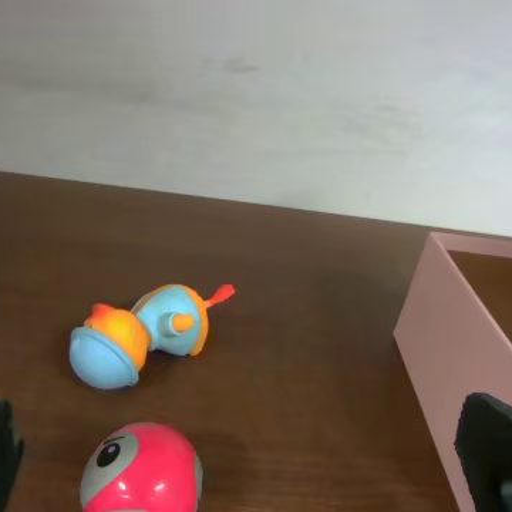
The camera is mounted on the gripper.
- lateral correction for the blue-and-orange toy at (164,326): left
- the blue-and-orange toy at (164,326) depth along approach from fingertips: 20 centimetres
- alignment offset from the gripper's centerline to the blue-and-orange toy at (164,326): left by 6 centimetres and down by 12 centimetres
